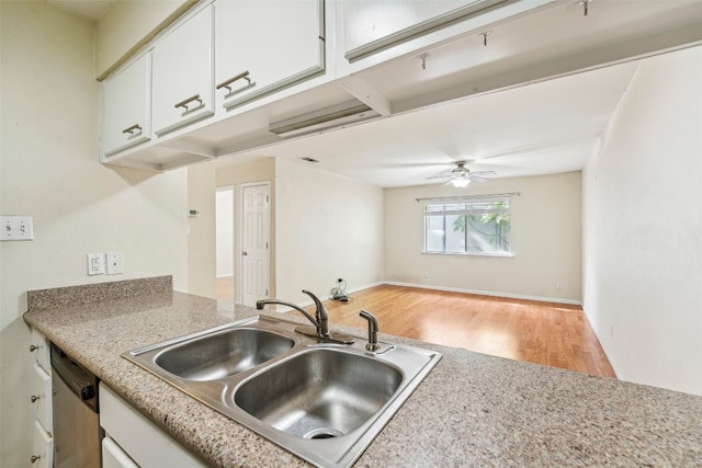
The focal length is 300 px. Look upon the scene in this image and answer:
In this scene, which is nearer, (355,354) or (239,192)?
(355,354)

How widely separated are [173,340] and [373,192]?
19.8 ft

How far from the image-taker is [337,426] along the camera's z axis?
0.89 m

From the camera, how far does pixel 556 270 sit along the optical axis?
5367 mm

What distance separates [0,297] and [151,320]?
0.74 meters

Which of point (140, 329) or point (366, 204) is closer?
point (140, 329)

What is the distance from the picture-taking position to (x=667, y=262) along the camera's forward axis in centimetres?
158

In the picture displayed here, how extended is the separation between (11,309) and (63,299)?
18cm

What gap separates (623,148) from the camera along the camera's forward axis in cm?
243

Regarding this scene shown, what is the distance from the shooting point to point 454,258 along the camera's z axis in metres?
6.36

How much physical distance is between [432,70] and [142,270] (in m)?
1.93

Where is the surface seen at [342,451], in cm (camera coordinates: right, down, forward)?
(-1, 38, 51)

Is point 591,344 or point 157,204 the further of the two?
point 591,344

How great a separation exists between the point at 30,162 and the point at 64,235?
0.38 metres

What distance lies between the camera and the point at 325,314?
1.08 m

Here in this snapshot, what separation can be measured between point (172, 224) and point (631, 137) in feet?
11.0

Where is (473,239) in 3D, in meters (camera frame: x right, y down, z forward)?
(2.59, 0.12, 6.28)

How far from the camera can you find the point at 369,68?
2.41 ft

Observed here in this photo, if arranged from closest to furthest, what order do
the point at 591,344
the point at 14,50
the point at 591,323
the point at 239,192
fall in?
the point at 14,50, the point at 591,344, the point at 591,323, the point at 239,192

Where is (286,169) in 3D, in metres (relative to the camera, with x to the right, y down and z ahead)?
(-1.01, -1.02, 4.66)

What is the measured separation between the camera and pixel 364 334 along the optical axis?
1.13 m

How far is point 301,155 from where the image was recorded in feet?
14.1

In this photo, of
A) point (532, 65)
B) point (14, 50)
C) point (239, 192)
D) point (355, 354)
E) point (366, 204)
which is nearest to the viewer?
point (532, 65)
